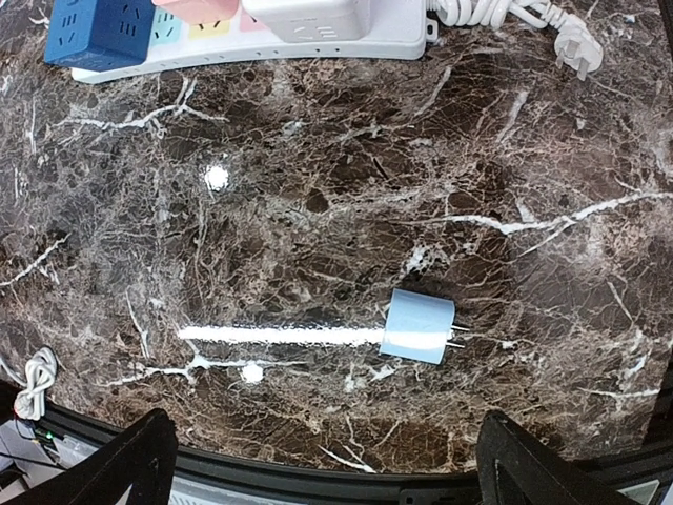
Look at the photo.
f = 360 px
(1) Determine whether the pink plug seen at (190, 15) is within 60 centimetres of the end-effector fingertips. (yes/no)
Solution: Yes.
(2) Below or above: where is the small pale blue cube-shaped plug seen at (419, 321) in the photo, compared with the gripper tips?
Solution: In the photo, the small pale blue cube-shaped plug seen at (419, 321) is above the gripper tips.
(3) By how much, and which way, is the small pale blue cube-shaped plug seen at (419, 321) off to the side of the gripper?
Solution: Close to 6 centimetres right.
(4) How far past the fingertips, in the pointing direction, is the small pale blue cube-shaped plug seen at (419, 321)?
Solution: About 12 centimetres.
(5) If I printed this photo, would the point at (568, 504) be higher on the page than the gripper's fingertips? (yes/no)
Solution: No.
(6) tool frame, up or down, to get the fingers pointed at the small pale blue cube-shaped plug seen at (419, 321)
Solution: Go down.
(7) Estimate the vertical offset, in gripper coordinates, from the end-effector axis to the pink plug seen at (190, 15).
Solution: Go 15 centimetres up.
